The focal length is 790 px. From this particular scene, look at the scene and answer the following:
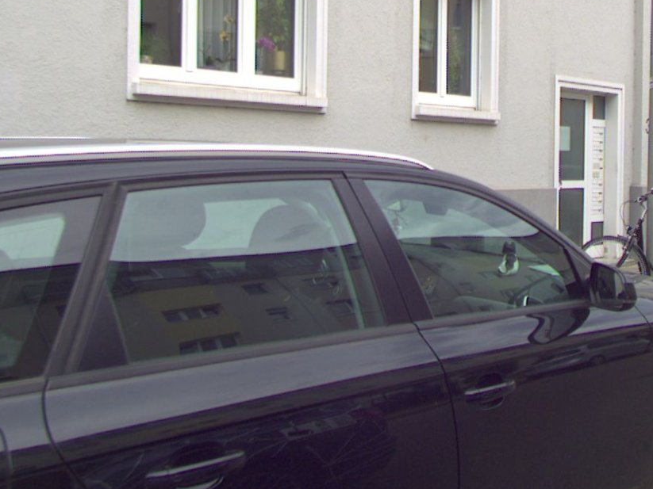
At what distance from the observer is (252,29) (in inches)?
263

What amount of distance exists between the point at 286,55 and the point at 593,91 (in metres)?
4.74

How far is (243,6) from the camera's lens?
662cm

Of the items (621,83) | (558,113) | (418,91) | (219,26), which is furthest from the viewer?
(621,83)

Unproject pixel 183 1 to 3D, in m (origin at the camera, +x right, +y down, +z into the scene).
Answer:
(-1.15, -1.89, 6.31)

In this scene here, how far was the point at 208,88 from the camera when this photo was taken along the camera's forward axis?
20.3ft

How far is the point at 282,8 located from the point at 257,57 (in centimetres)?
49

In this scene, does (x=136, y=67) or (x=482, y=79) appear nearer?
(x=136, y=67)

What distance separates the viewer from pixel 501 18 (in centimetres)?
834

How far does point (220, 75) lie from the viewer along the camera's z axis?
655 centimetres

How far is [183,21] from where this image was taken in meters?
6.30

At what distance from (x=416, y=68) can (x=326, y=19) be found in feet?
5.12

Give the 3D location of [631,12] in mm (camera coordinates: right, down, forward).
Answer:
(4101, -2989, 10115)

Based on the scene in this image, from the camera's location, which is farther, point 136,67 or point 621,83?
point 621,83

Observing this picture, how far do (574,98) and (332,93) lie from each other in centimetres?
441

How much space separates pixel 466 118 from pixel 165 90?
3.46 meters

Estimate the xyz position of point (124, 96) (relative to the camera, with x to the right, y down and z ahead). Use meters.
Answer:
(-1.48, -1.06, 5.86)

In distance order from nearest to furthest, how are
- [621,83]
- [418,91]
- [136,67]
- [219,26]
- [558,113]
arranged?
[136,67] < [219,26] < [418,91] < [558,113] < [621,83]

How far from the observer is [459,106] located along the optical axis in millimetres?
7991

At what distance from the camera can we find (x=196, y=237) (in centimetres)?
281

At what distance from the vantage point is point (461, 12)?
8748 millimetres

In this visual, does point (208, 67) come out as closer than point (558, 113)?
Yes

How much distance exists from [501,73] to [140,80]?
161 inches
